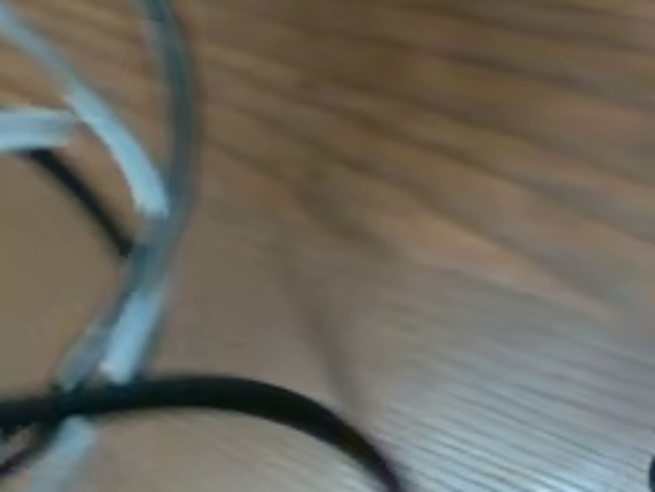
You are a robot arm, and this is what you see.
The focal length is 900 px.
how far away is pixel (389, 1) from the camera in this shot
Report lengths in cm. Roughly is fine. 29 cm
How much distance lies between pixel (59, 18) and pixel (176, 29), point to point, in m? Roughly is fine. 0.07 m
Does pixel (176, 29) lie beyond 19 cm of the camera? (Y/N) Y
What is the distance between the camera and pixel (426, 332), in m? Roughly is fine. 0.28 m
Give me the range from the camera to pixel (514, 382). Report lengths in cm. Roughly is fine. 27 cm
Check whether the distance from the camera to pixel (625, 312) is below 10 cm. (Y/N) N
